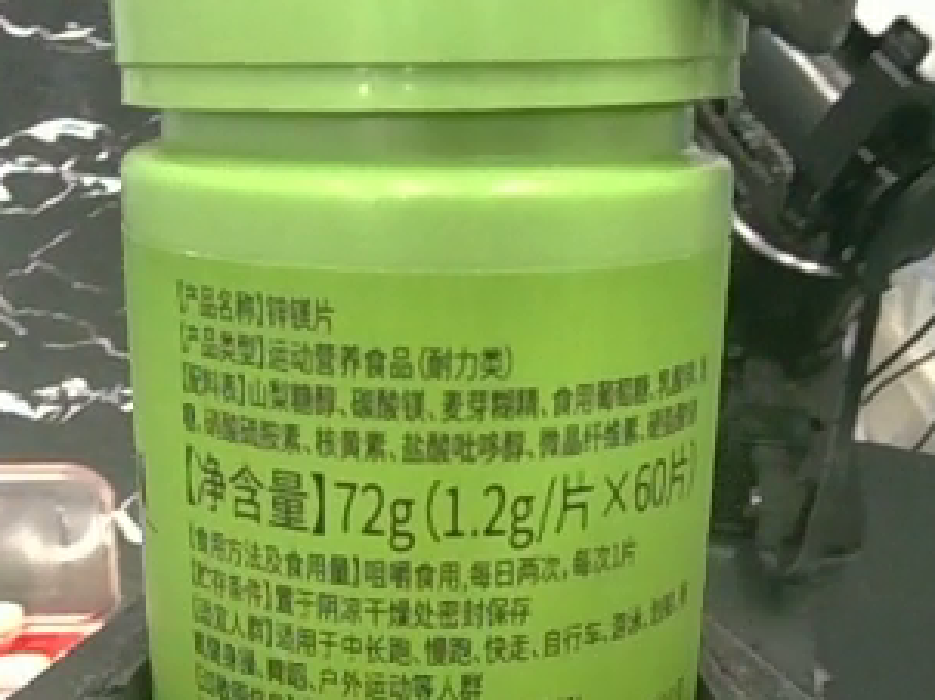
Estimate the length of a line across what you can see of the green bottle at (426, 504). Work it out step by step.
Actual size ≈ 4.3 cm
Endpoints: (146, 520), (708, 489)
Size in pixels = √((708 - 146)² + (520 - 489)²) = 563 px
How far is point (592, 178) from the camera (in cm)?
8.8
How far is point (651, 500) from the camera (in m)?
0.10
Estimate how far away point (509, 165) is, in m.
0.09
